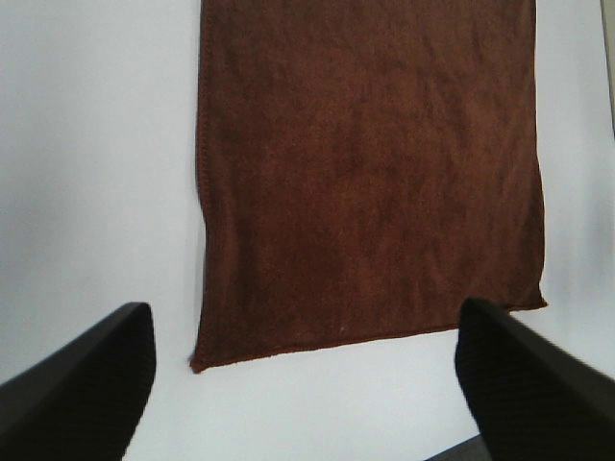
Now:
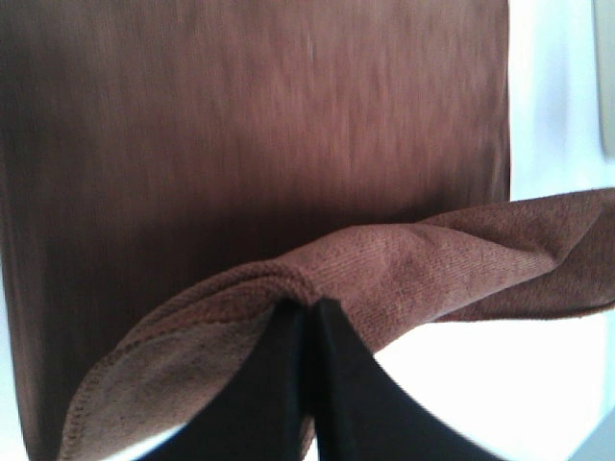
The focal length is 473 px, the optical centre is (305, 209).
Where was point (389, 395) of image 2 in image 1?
on the gripper
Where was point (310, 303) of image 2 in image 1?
on the gripper
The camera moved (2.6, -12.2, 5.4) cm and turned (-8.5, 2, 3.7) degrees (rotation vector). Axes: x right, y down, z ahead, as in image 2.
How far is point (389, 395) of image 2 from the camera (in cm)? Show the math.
Same point in image 1: it moves with the camera, so can't triangulate
Estimated depth ≈ 7.7 cm
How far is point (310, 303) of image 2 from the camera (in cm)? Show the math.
Same point in image 1: it moves with the camera, so can't triangulate
Estimated depth ≈ 11.4 cm
